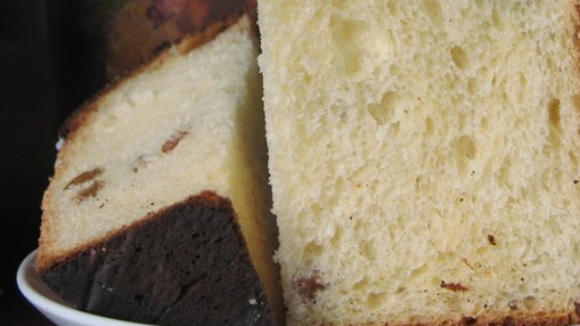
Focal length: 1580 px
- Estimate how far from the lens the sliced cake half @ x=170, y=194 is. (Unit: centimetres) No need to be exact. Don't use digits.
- thirty-seven centimetres
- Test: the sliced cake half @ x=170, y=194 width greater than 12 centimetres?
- no
